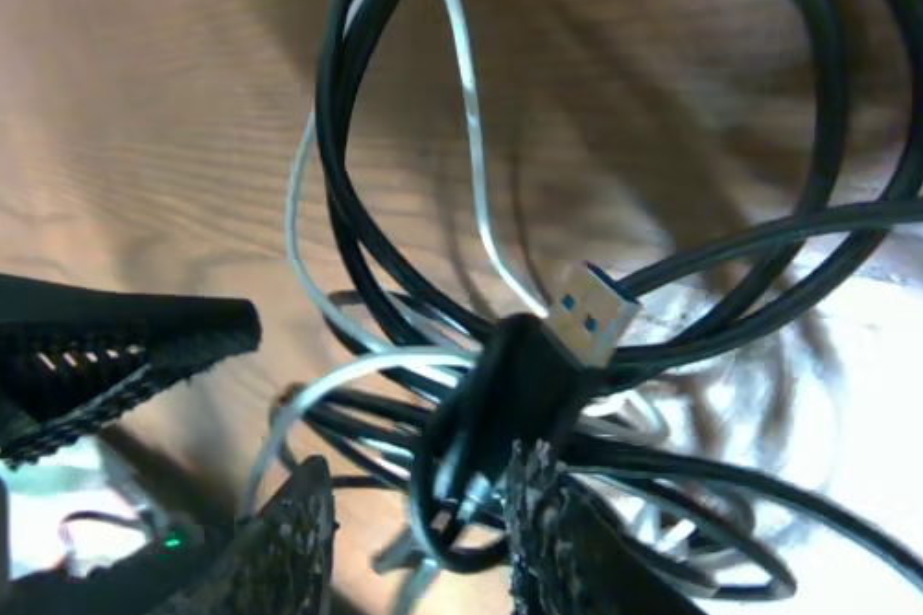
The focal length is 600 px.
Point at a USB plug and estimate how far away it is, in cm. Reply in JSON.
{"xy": [595, 315], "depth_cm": 9.8}
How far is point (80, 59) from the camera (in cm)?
34.7
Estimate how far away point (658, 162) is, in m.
0.139
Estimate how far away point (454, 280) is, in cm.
19.6
